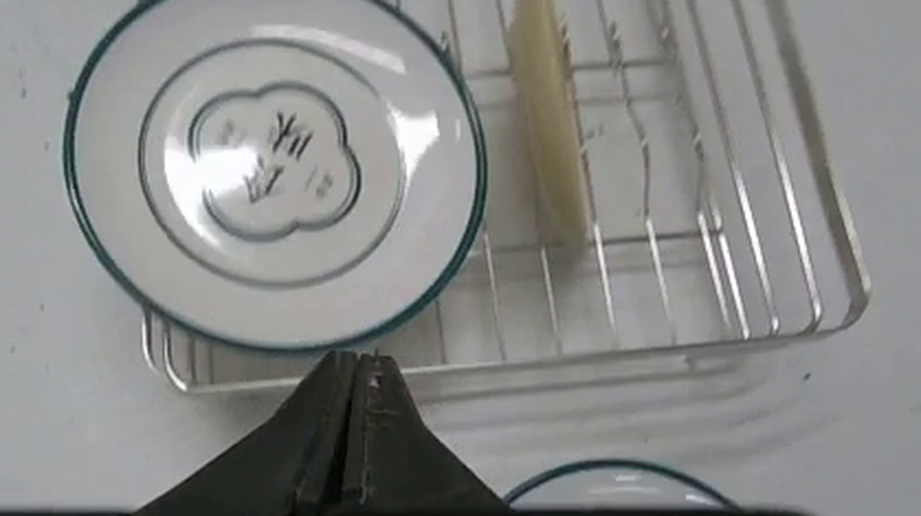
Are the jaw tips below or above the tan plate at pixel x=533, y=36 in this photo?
The jaw tips appear below the tan plate at pixel x=533, y=36 in the photo.
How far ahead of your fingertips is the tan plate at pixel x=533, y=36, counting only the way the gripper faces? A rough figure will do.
24 centimeters from the fingertips.
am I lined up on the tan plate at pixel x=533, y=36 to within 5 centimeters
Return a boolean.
False
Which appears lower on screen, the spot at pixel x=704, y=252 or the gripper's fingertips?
In the picture, the gripper's fingertips appear lower than the spot at pixel x=704, y=252.
